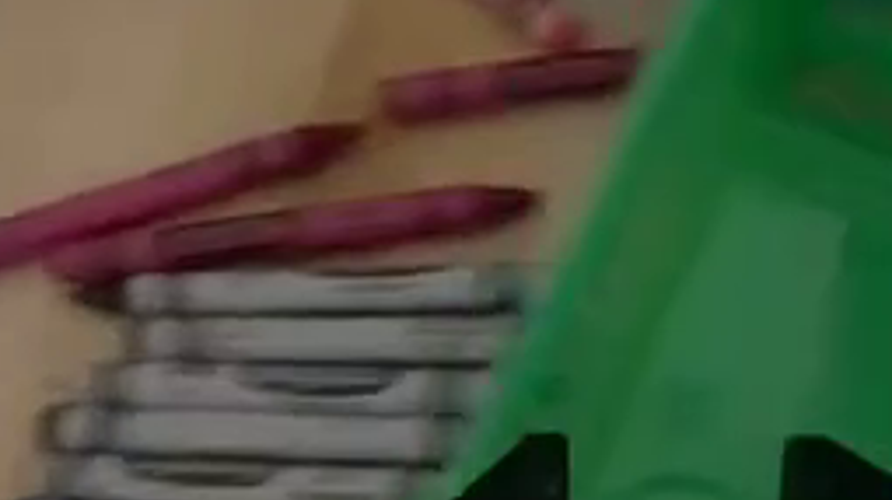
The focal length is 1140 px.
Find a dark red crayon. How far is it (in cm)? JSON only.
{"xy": [288, 152], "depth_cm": 21.7}
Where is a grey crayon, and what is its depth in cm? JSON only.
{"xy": [470, 288], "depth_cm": 20.8}
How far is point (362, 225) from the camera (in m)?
0.213
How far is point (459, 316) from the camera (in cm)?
20.8
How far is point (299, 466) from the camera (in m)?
0.200
